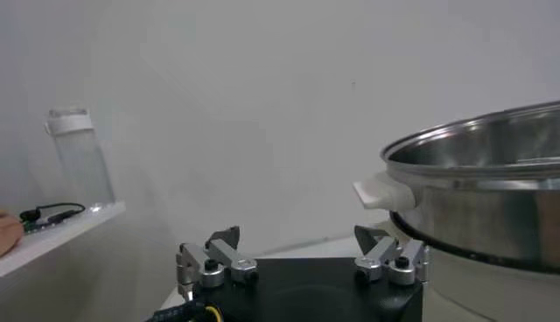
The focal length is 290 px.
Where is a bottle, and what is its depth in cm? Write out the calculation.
Position in the image: (68, 125)
Edge pixels: (63, 109), (95, 203)
Size in pixels = √((95 - 63)² + (203 - 109)²) = 99 px
Physical size ≈ 18.9 cm
Distance = focal length × physical size / size in pixels = 290 × 18.9 / 99 = 55.4 cm
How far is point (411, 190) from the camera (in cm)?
25.9
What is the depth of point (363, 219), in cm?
64.3
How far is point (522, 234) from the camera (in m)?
0.19
